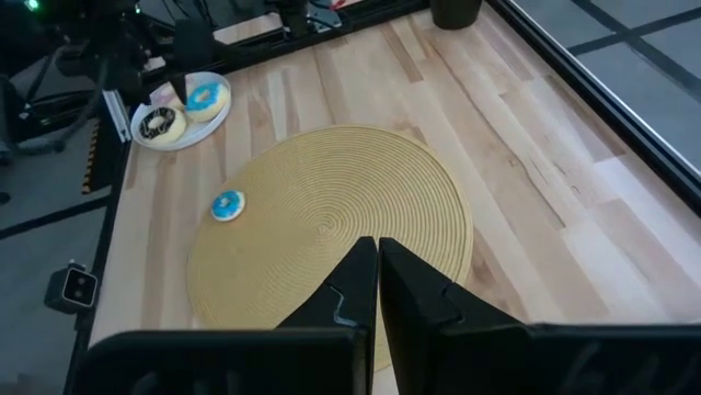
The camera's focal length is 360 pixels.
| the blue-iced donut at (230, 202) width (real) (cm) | 4.7 |
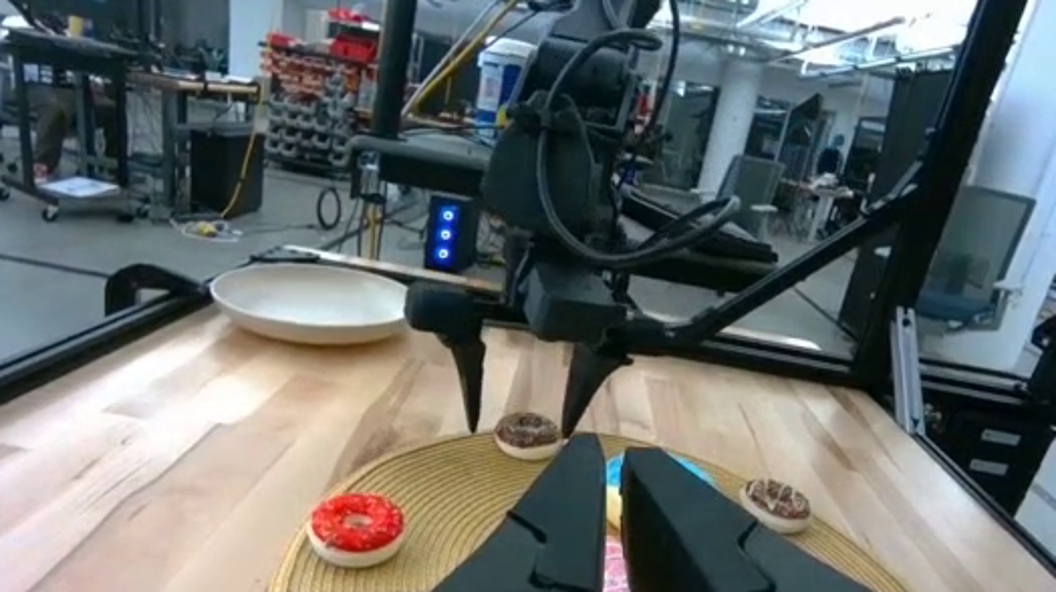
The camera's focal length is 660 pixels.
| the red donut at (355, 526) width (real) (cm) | 4.5 |
